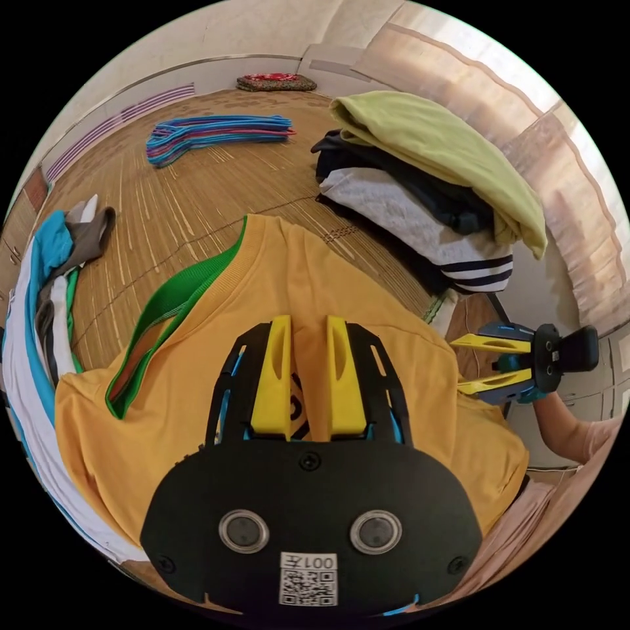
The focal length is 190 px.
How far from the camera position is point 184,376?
5.33 inches

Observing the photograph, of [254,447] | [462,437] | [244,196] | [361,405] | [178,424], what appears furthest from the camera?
[244,196]

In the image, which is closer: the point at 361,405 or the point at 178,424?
the point at 361,405

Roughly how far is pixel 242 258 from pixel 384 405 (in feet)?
0.57

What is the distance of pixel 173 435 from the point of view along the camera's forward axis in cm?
11.5

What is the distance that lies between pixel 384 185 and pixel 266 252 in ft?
0.58

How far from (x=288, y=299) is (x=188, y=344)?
10.5 cm

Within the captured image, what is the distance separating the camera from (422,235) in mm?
196

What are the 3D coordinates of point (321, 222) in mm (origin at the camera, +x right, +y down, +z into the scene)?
(5, -138, 245)

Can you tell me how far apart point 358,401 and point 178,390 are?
0.16 m

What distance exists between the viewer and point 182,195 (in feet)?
0.68

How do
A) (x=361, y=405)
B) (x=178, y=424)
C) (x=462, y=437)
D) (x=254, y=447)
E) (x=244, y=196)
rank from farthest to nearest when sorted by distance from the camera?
1. (x=244, y=196)
2. (x=462, y=437)
3. (x=178, y=424)
4. (x=361, y=405)
5. (x=254, y=447)

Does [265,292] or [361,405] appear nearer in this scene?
[361,405]

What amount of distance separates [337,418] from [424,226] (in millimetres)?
233

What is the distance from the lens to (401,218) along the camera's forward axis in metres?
0.20

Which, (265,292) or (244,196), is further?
(244,196)

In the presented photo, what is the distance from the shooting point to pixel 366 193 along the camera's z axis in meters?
0.21

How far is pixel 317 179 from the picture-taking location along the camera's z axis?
27.7cm

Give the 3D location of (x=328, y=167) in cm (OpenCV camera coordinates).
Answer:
(1.7, -24.5, 23.8)

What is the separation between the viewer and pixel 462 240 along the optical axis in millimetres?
172

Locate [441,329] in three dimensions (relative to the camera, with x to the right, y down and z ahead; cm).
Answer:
(18.7, 1.5, 24.1)

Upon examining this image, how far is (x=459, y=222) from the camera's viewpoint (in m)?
0.15

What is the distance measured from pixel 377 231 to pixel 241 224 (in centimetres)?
20.2
